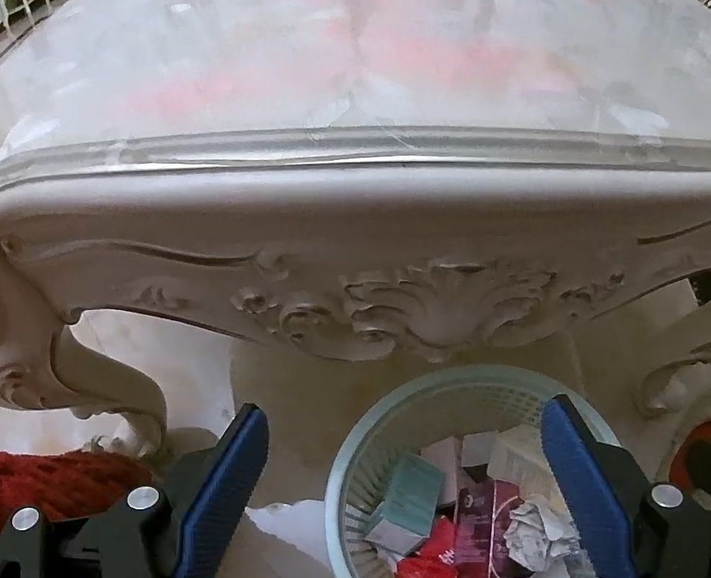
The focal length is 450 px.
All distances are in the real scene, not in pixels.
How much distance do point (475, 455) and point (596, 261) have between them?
247mm

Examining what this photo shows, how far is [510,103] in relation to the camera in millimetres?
154

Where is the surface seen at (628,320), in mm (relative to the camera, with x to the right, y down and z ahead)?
(434, 49, 618)

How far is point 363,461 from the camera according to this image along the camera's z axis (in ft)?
1.10

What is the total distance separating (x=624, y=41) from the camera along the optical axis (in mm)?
205

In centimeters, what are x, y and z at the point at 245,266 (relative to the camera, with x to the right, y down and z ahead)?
(-5.9, -1.2, 23.3)

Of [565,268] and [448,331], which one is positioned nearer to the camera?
[565,268]

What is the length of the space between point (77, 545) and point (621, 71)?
0.895 feet

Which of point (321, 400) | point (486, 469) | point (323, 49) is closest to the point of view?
point (323, 49)

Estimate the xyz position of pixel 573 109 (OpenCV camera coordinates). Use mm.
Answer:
(86, -74, 154)

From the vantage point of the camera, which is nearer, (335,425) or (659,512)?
(659,512)

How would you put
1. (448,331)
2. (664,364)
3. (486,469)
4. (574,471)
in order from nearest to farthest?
1. (574,471)
2. (448,331)
3. (486,469)
4. (664,364)

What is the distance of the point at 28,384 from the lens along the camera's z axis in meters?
0.29

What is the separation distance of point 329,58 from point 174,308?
0.612 ft

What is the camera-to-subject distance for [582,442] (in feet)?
0.28

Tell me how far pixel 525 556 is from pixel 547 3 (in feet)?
1.38

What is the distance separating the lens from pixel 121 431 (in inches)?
19.02

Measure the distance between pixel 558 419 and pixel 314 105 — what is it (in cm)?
13.3

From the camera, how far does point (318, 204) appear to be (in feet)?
0.49

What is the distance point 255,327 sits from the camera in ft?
0.97

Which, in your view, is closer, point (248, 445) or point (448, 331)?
point (248, 445)

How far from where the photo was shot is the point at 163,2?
26.6 centimetres

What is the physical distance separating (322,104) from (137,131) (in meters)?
0.07
